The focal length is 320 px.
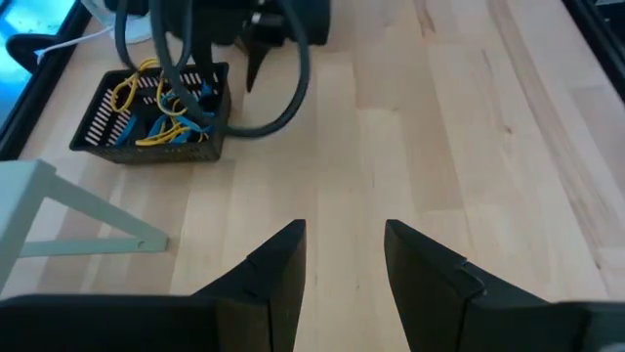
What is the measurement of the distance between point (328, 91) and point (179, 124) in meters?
0.18

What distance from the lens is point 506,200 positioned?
0.30 meters

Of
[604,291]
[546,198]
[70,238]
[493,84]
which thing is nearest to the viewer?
[604,291]

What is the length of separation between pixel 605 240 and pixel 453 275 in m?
0.31

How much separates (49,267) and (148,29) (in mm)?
357

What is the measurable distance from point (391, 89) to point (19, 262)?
1.478 feet

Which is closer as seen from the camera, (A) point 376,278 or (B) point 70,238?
(A) point 376,278

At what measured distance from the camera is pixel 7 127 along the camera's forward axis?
0.40 m

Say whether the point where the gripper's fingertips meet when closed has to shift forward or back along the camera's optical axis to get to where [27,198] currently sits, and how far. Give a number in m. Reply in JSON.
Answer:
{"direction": "forward", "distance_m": 0.070}

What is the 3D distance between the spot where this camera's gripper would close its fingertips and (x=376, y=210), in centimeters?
20.8

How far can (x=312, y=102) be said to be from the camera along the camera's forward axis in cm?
38.6

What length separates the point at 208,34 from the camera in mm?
228

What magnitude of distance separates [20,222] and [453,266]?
0.22 m

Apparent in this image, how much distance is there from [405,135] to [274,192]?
156 millimetres

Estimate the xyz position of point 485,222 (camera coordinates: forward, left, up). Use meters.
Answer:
(0.293, -0.159, -0.040)

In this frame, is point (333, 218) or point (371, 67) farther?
point (371, 67)

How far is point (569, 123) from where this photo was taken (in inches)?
13.06

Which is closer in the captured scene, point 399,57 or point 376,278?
point 376,278

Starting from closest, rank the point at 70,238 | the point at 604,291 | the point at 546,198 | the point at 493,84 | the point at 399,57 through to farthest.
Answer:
the point at 604,291, the point at 546,198, the point at 70,238, the point at 493,84, the point at 399,57

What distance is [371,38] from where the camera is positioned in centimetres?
42.9

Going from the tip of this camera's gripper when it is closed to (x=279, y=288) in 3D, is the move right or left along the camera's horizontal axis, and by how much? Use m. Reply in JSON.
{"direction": "left", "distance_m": 0.017}

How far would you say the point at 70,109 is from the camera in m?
0.43

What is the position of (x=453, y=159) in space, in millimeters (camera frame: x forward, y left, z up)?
(327, -143, 20)

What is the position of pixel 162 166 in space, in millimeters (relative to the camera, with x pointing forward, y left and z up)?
(366, 177, 14)

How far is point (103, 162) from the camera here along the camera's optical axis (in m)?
0.38

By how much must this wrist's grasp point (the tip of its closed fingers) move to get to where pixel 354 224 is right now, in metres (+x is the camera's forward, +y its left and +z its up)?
(0.198, -0.027, -0.025)

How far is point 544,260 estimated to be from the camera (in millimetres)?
271
